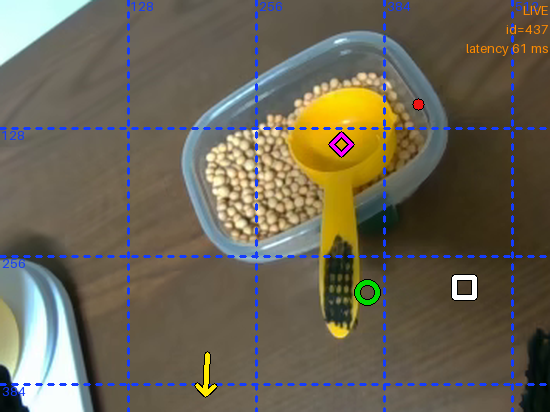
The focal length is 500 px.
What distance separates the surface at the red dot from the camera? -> 30.0 centimeters
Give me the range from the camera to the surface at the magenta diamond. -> 32.5 centimeters
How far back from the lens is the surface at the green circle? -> 33.6 centimeters
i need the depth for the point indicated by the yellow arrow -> 34.8 centimeters
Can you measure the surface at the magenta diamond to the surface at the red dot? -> 5.3 centimeters
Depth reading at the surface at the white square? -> 31.7 centimeters
